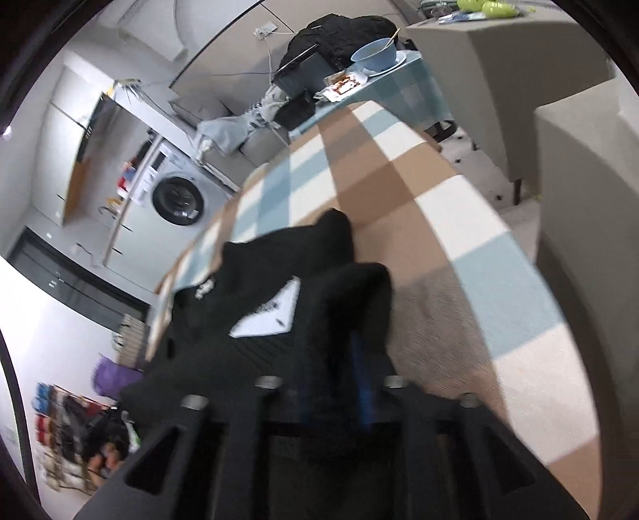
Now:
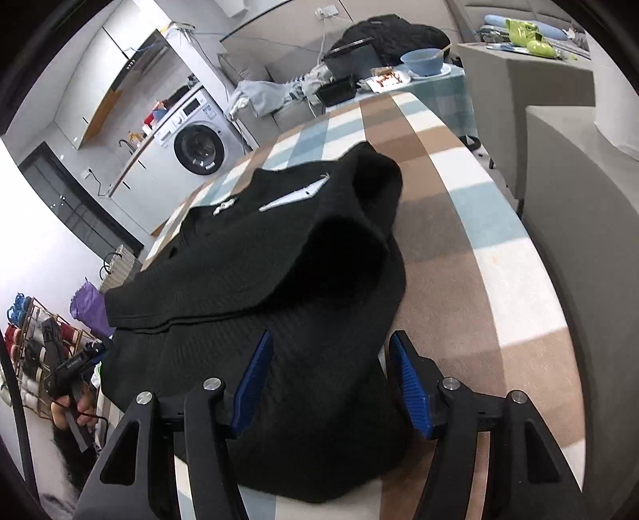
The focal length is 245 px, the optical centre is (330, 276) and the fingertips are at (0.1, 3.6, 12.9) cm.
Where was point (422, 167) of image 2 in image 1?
[410, 225]
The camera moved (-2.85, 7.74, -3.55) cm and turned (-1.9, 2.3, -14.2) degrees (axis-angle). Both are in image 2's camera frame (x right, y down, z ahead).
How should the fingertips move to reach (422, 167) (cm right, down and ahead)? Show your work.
Same point in image 1: (410, 225)
Lens distortion: too large to triangulate
Estimated depth ≈ 21.6 cm
Right of the camera ≈ 9.2 cm
Down from the camera ≈ -10.9 cm
Offset = (right, down, depth) − fingertips = (9.2, -10.9, 21.6) − (0.1, 3.6, 12.9) = (9.1, -14.5, 8.7) cm
Would the fingertips close on that exact spot? no
